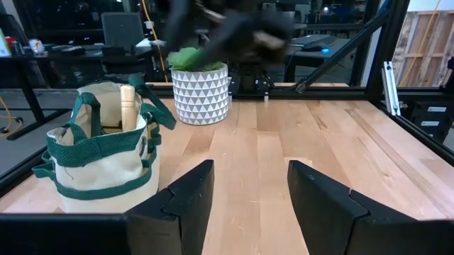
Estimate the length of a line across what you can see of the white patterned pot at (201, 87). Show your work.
True size ≈ 12.6 cm
Edge pixels: (175, 99), (227, 92)
Size in pixels = √((227 - 175)² + (99 - 92)²) = 52 px
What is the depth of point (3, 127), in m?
2.43
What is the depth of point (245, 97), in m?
0.70
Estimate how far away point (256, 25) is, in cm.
25.0
